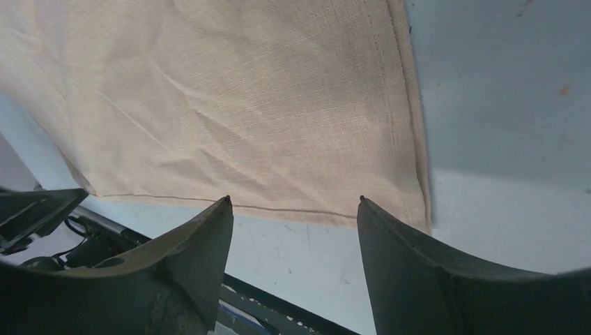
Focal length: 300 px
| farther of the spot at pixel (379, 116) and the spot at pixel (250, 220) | The spot at pixel (250, 220) |
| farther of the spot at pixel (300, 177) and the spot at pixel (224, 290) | The spot at pixel (224, 290) |
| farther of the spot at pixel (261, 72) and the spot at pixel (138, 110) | The spot at pixel (138, 110) |
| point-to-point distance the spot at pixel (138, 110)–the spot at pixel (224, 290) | 25 centimetres |
